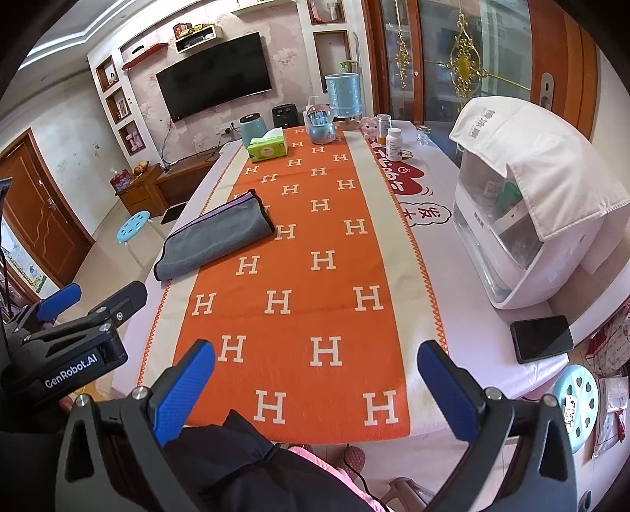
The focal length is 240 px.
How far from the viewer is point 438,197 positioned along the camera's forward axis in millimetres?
529

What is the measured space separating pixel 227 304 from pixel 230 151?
833 millimetres

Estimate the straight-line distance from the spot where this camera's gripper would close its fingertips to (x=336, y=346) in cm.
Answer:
22.3

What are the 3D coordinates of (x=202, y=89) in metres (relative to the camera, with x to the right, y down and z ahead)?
(-1.078, -1.730, 1.618)

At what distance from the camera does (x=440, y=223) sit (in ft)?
1.538

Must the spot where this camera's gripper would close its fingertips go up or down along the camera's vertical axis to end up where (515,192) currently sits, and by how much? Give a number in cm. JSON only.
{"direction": "up", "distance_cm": 16.8}

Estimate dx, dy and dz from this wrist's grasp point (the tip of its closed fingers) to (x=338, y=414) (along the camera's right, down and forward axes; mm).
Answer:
(28, 152, 145)

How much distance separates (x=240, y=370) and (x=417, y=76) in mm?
1167

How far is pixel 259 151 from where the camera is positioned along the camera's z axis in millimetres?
756

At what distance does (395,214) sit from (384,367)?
336 mm

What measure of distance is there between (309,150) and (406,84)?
788 millimetres

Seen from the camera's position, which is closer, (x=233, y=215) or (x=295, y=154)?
(x=233, y=215)

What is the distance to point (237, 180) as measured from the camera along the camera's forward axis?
2.368 ft

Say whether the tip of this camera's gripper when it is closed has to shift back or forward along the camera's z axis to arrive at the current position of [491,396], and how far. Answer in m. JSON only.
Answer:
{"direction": "back", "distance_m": 0.067}

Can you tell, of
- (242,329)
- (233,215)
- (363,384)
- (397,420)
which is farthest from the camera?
(233,215)

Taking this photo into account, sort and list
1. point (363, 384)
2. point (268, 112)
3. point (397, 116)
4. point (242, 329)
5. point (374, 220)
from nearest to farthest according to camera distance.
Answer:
point (363, 384) < point (242, 329) < point (374, 220) < point (397, 116) < point (268, 112)

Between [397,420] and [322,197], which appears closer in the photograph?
[397,420]

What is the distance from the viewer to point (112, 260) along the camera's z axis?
1.912 metres

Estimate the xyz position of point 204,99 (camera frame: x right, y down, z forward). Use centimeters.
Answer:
(-107.9, -165.8, 171.6)

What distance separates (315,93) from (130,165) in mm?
2279

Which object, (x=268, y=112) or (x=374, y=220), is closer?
(x=374, y=220)

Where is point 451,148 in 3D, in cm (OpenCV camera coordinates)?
(48.7, -43.8, 68.3)

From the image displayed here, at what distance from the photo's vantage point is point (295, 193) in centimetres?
60.9

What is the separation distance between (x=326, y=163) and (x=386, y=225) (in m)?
0.343

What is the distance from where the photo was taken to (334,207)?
0.544m

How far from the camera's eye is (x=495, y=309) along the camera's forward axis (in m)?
0.324

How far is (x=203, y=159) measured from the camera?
2.024 metres
